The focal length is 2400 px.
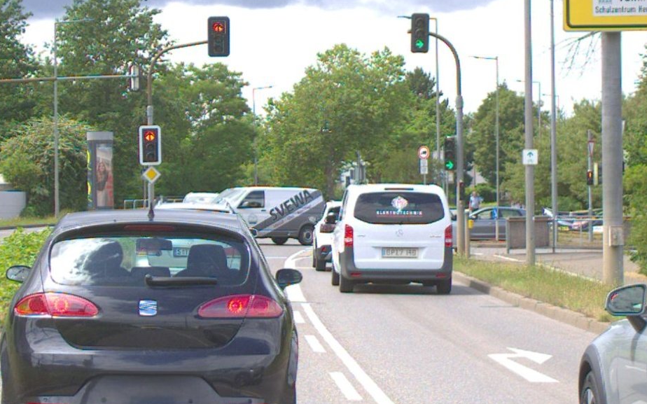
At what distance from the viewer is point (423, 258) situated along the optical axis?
130ft

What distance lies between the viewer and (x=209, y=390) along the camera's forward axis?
13009 millimetres

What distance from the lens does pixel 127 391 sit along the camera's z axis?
1300 centimetres

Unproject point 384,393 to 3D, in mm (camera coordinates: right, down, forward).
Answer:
(486, 1505, 18987)

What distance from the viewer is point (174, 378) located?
42.5 feet

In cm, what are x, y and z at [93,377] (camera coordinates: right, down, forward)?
(-126, 96, 1312)

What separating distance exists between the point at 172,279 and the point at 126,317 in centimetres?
86

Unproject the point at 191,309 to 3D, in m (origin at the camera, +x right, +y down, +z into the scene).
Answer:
(-0.72, 0.58, 13.08)

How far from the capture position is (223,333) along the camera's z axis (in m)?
13.1

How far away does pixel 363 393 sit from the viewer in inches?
755

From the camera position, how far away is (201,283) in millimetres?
14640

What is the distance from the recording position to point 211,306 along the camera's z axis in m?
13.1

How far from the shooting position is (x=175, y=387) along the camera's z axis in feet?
42.9
